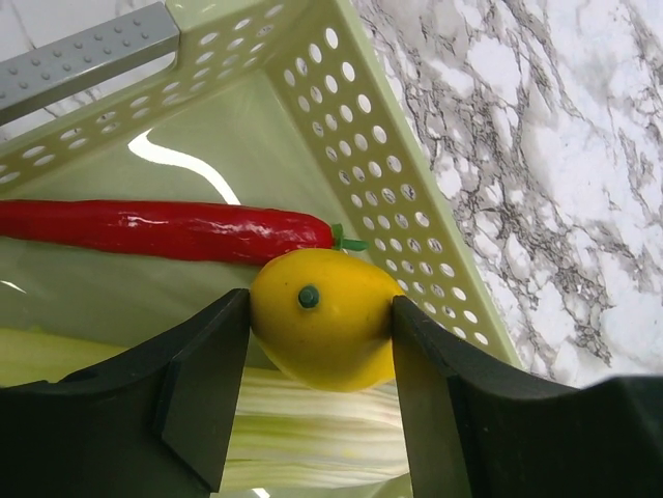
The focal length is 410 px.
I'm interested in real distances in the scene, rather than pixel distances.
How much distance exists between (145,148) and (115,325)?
9.0 centimetres

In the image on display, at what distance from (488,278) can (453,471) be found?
26.0 centimetres

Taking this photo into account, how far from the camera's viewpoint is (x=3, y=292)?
182mm

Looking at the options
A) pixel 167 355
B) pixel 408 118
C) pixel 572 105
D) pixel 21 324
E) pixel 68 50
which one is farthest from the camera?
pixel 572 105

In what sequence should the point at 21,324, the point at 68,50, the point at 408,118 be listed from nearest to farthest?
the point at 68,50
the point at 21,324
the point at 408,118

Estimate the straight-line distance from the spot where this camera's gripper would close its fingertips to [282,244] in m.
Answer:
0.065

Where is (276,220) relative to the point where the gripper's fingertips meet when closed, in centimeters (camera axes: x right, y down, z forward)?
(-2.3, -3.6, 5.7)

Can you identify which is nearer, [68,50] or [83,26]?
[68,50]

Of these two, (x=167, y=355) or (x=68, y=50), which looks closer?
(x=167, y=355)

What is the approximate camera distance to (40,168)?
0.572 ft

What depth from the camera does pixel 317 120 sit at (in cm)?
21.4

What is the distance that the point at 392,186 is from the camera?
0.648 ft

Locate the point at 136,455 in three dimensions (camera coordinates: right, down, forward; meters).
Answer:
(-0.032, 0.033, 0.066)

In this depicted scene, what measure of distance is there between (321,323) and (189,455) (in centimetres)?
5.5

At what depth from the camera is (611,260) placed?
37.5 centimetres

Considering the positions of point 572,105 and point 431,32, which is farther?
point 572,105

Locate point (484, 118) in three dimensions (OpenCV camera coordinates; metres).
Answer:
(0.112, -0.101, 0.301)

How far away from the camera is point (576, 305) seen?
356mm

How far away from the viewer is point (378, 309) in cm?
13.5

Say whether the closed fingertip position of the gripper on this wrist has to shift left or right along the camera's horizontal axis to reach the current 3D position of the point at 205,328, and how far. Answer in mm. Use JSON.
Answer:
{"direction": "left", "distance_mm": 27}

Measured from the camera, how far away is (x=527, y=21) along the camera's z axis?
31.5 cm

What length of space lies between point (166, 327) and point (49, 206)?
3.09 inches

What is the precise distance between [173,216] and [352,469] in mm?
156

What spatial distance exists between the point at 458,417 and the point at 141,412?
0.052 meters

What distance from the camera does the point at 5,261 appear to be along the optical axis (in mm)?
182

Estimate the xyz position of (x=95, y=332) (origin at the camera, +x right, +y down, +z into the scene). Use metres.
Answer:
(-0.118, 0.039, 0.198)

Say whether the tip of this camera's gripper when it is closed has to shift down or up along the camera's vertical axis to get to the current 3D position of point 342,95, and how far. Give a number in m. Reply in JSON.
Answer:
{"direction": "up", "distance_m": 0.092}
